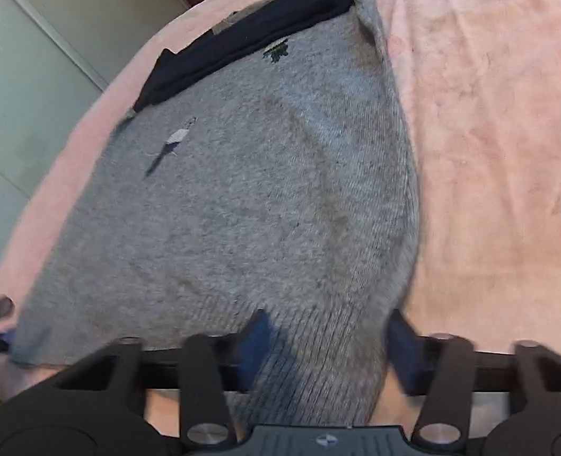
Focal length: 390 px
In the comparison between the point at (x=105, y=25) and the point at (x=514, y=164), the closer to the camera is the point at (x=514, y=164).
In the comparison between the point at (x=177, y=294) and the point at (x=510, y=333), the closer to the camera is the point at (x=510, y=333).
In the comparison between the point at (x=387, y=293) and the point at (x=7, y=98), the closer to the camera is the point at (x=387, y=293).
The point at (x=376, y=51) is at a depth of 27 cm.
